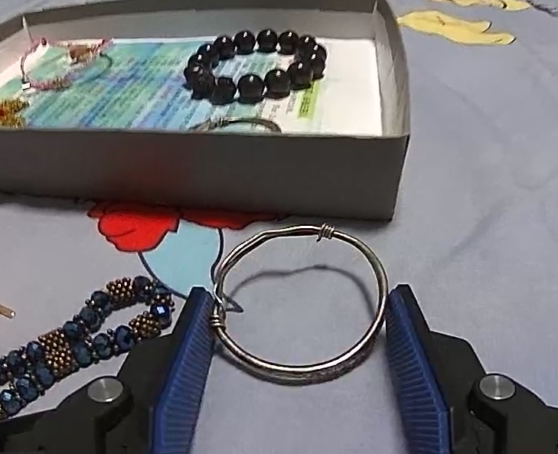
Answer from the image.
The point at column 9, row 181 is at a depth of 184 mm.
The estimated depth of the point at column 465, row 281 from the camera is 143 mm.
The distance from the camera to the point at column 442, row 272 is 147 mm.
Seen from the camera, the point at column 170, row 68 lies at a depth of 283 mm.
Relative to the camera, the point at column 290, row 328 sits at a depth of 134 mm.
